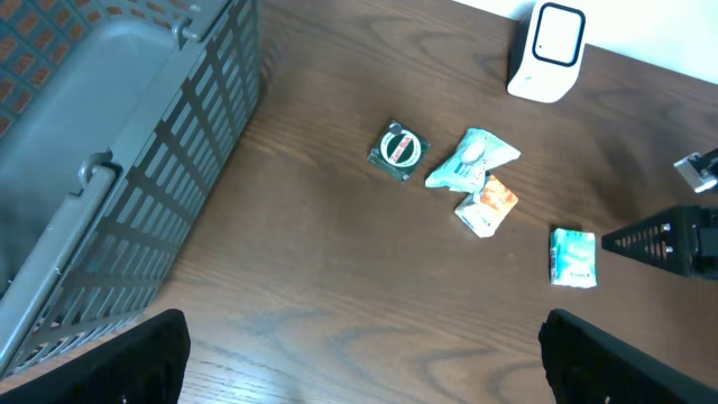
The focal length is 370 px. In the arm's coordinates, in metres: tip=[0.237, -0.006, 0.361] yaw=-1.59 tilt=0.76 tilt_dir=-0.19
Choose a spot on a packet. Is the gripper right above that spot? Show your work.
Packet: pixel (482, 153)
Where the gripper would land: (309, 315)
Gap right in the image ≈ 0.221 m
Gap up in the image ≈ 0.212 m
Image right, in the arm's axes = (cos(yaw), sin(yaw)) = (cos(-1.59), sin(-1.59)) = (-0.019, -1.000)
Image up, in the arm's axes = (-sin(yaw), cos(yaw)) = (1.000, -0.019)
Move = gap right × image right + gap up × image up = 0.221 × (-0.019, -1.000) + 0.212 × (1.000, -0.019) = (0.208, -0.225) m
Target = tip + move = (0.237, -0.006) + (0.208, -0.225) = (0.445, -0.231) m
Distance to move = √(0.208² + (-0.225)²) = 0.306 m
Lined up (within 0.02 m)? 0.306 ≥ 0.02, so no
